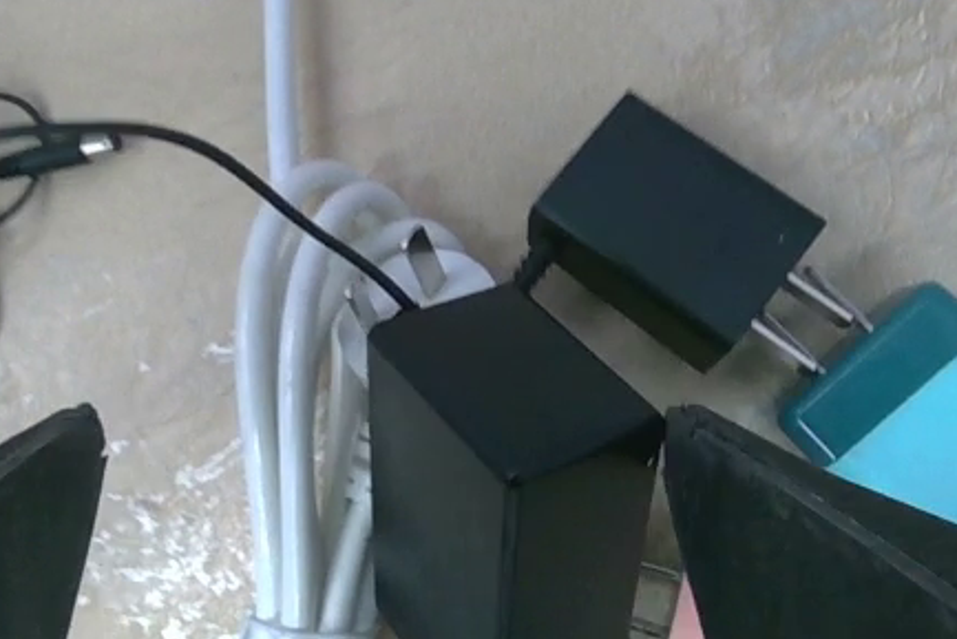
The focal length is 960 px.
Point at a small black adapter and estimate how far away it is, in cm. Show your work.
Pixel: (679, 231)
Opposite edges: (654, 339), (761, 177)
Size in pixels = √((761 - 654)² + (339 - 177)²) = 194 px
Actual size ≈ 3.9 cm
Distance = focal length × actual size / size in pixels = 960 × 3.9 / 194 = 19.3 cm
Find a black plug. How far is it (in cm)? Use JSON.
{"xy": [513, 498], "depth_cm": 13.1}
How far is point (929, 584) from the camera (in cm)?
7.8
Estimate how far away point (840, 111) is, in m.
0.211
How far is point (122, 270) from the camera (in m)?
0.254
